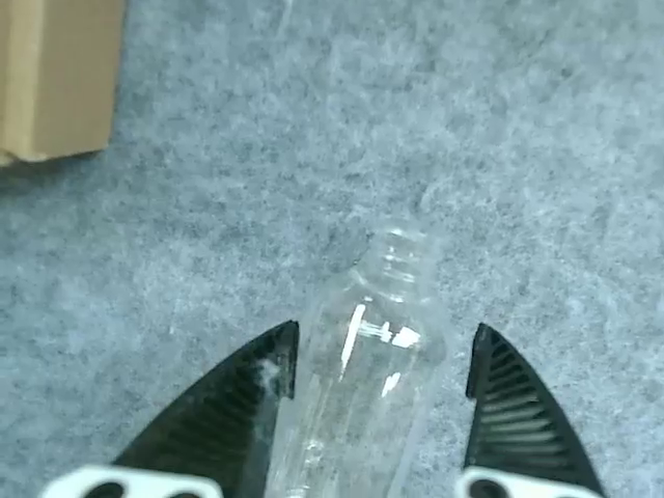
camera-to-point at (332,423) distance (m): 0.151
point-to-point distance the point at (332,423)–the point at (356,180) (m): 0.078
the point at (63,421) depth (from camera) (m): 0.157
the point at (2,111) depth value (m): 0.091
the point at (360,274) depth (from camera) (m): 0.147
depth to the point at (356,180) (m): 0.139
